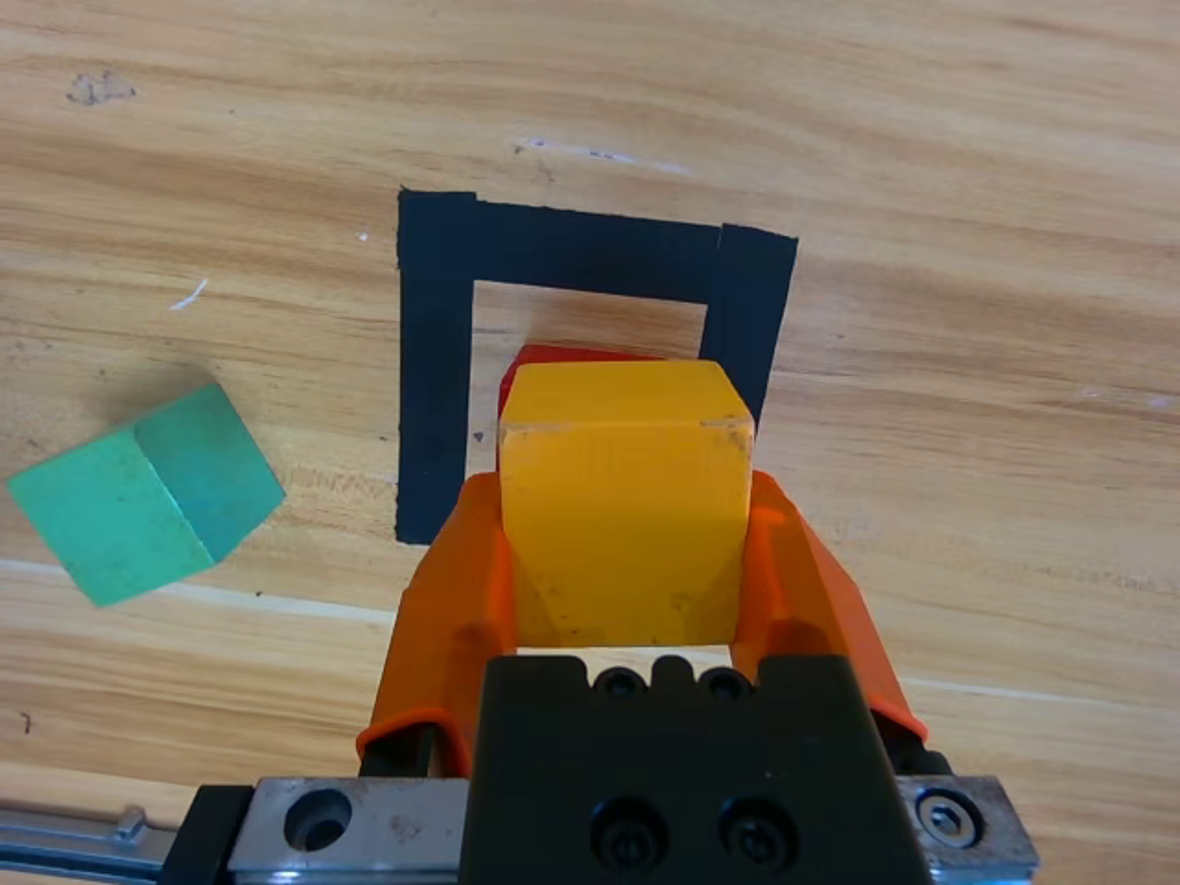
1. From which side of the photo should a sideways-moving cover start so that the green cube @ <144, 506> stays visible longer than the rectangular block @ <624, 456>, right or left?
right
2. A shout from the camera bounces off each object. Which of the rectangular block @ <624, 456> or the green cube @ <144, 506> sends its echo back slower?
the green cube
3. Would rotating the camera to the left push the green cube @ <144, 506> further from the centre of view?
no
